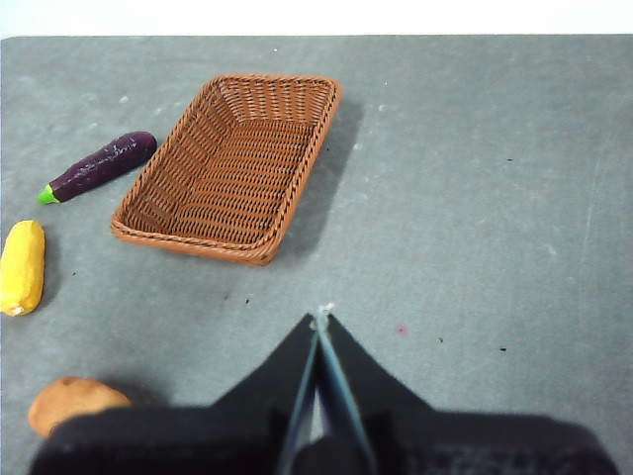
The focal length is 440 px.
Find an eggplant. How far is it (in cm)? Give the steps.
Pixel: (99, 165)
Endpoints: (52, 190), (155, 138)
Apparent size = √((155 - 52)² + (190 - 138)²) = 115 px
True size ≈ 14.4 cm
Depth = focal length × true size / apparent size = 440 × 14.4 / 115 = 55.1 cm
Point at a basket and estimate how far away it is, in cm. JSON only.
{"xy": [231, 163], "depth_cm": 57.3}
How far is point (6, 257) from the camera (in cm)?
49.3
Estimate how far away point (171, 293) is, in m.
0.478
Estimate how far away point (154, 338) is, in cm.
44.7
